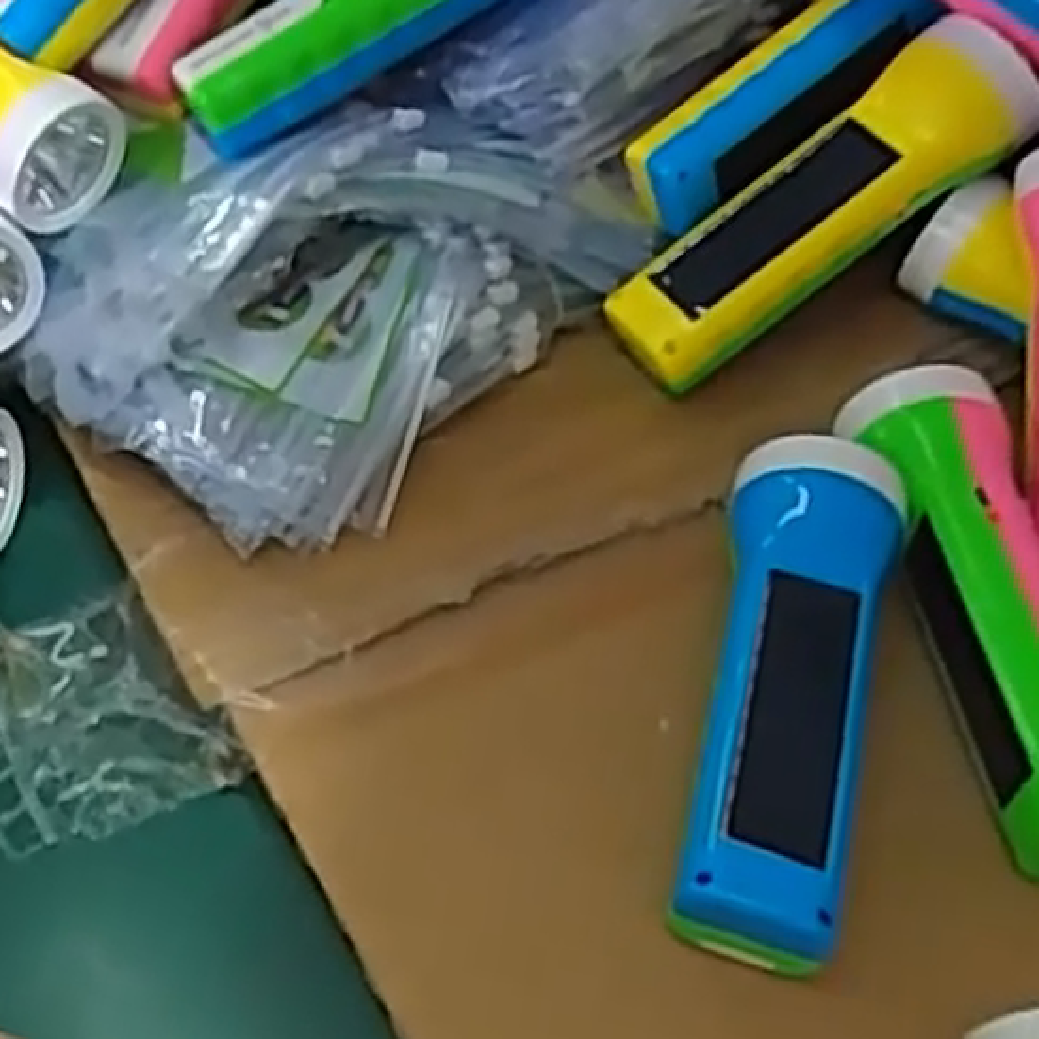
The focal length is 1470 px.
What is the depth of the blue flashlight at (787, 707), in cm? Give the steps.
Edges: (832, 437), (742, 962)
Actual size ≈ 16.1 cm
Size in pixels = √((832 - 742)² + (962 - 437)²) = 533 px
Depth = focal length × actual size / size in pixels = 1470 × 16.1 / 533 = 44.4 cm
